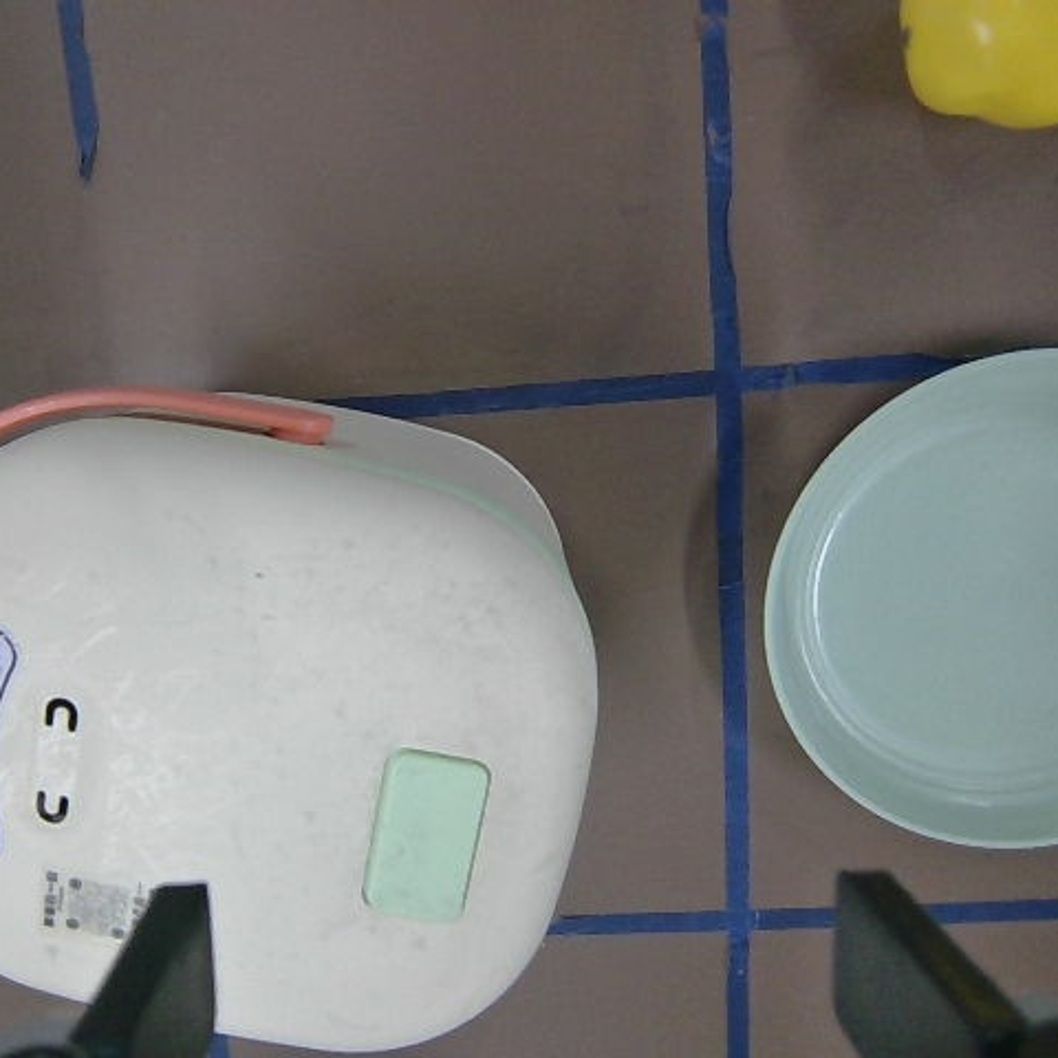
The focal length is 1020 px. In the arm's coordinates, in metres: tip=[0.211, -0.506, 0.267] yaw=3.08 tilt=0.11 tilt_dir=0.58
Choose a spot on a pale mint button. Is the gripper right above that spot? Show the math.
Pale mint button: pixel (433, 792)
Spot straight below the gripper: (523, 715)
Error right in the image ≈ -0.022 m
Error up in the image ≈ -0.019 m
Image right, in the arm's axes = (cos(yaw), sin(yaw)) = (cos(3.08), sin(3.08)) = (-0.998, 0.062)
Image up, in the arm's axes = (-sin(yaw), cos(yaw)) = (-0.062, -0.998)
Move = error right × image right + error up × image up = -0.022 × (-0.998, 0.062) + (-0.019) × (-0.062, -0.998) = (0.023, 0.018) m
New position = tip + move = (0.211, -0.506) + (0.023, 0.018) = (0.234, -0.488) m
Distance to move = √(0.023² + 0.018²) = 0.029 m
Lined up (within 0.02 m)? 0.029 ≥ 0.02, so no
